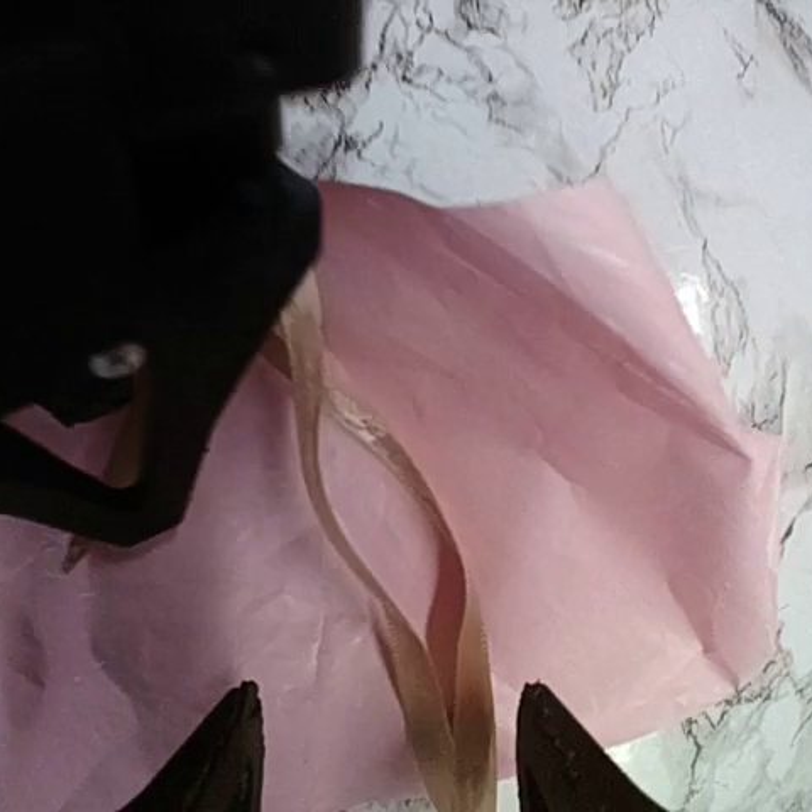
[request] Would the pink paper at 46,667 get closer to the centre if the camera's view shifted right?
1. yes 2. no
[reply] 2.
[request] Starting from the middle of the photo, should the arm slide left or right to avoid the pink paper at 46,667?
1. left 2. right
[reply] 2.
